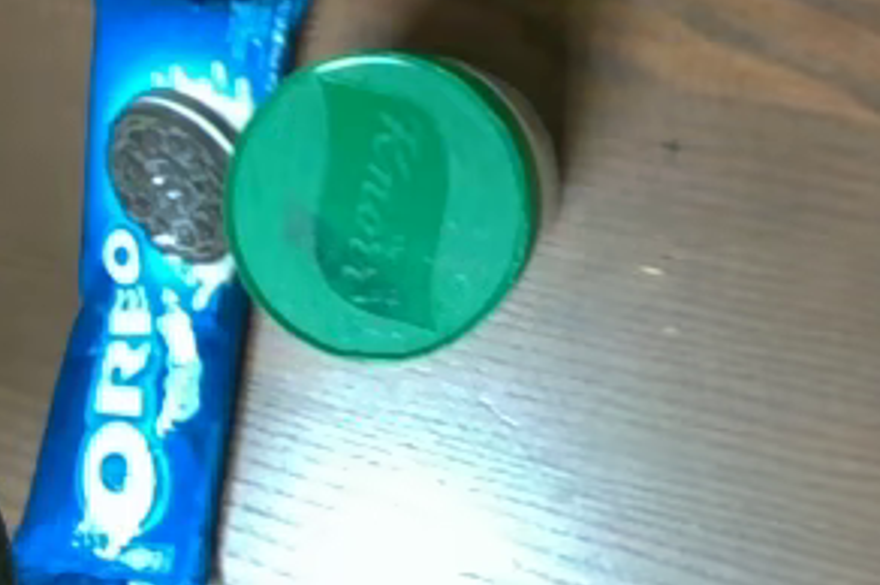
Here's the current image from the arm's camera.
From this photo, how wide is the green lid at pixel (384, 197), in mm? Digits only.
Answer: 65
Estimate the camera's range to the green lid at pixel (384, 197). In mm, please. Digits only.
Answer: 201
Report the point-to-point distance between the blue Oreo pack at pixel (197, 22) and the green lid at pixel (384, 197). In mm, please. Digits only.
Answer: 97
